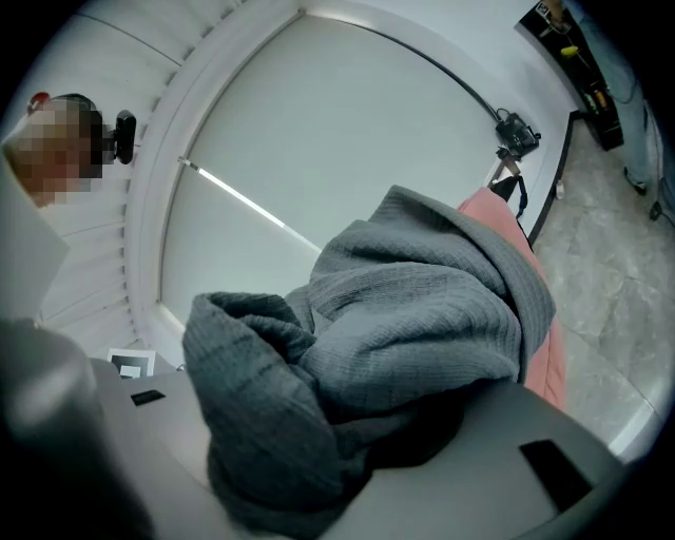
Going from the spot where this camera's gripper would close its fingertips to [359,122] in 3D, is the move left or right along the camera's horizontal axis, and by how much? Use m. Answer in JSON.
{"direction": "right", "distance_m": 0.137}

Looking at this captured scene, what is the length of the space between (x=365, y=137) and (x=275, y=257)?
37.29 inches

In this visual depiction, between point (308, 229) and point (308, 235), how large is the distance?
4.0cm

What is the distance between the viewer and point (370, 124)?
74.6 centimetres

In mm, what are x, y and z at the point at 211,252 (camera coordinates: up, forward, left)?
(130, 1063, 987)

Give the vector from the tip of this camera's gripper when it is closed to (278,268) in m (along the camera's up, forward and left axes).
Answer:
(0.058, 0.960, 0.396)

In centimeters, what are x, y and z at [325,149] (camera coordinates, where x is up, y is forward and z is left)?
(70.8, 81.2, 7.0)

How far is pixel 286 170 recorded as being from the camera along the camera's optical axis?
86.1 cm

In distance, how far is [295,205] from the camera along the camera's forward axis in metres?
0.93

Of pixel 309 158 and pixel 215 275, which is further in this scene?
pixel 215 275

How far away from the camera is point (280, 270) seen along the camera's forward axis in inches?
42.22

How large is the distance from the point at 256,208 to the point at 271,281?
1.681 feet

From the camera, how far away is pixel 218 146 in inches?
31.88

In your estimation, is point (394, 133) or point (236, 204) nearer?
point (394, 133)

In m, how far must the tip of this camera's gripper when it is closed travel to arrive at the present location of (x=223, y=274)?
1.35

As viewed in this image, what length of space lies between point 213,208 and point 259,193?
16.22 inches

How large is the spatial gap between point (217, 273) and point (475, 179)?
201.5 cm

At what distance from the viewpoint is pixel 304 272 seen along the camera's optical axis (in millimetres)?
1067

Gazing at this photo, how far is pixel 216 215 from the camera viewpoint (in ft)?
3.19

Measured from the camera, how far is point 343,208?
918 millimetres

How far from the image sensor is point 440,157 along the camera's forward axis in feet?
2.53

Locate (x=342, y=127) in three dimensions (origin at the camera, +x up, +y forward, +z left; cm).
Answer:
(84.2, 76.1, -3.0)

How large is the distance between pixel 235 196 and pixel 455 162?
1.46 metres
